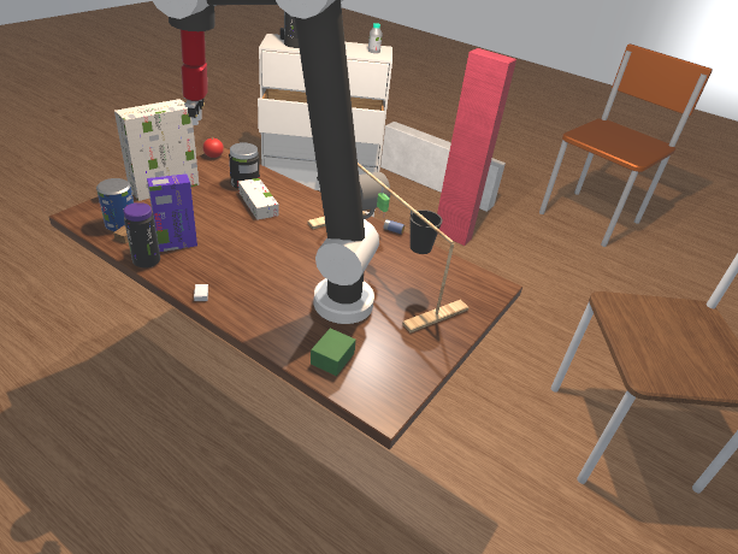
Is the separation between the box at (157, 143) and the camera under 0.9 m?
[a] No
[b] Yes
a

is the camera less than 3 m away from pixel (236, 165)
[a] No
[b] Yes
b

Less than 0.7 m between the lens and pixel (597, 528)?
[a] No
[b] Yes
a

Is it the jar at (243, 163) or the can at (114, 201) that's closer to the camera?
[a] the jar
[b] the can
b

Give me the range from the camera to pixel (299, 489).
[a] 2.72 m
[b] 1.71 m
b

